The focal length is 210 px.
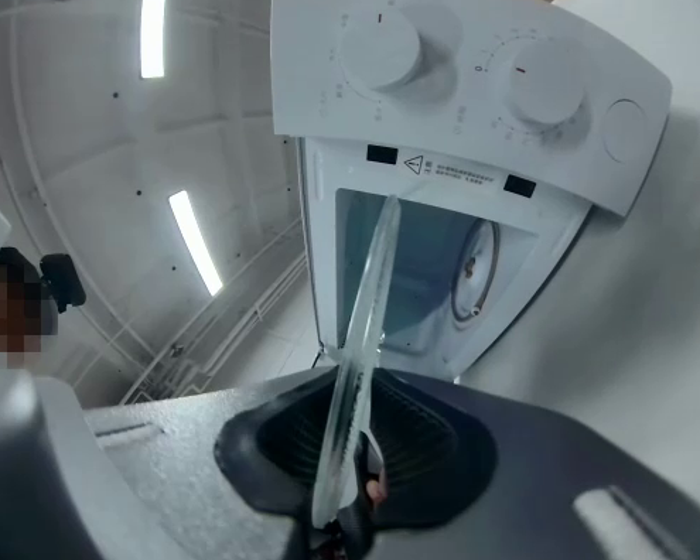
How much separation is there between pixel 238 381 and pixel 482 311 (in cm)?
340.3

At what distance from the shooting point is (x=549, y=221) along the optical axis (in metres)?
0.115

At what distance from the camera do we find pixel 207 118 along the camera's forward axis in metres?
2.038

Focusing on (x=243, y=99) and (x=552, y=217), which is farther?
(x=243, y=99)

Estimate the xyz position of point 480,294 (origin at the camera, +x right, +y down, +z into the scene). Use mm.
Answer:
(168, 21, 250)

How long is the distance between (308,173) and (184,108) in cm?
312.3

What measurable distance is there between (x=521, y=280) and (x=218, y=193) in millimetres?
3556

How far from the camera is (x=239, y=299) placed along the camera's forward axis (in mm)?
3449

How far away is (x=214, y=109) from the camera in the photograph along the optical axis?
2070mm

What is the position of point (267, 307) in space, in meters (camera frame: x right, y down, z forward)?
(-1.308, 0.448, 3.296)

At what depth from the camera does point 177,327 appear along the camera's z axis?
2.594m

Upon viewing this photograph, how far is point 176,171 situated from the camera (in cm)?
198.0

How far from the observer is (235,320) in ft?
10.248

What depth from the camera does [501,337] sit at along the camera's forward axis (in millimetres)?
232

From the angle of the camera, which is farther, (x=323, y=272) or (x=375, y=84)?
(x=323, y=272)

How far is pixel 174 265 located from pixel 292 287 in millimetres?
2089

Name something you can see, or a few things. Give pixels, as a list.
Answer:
- dial panel (467, 64)
- plate (361, 318)
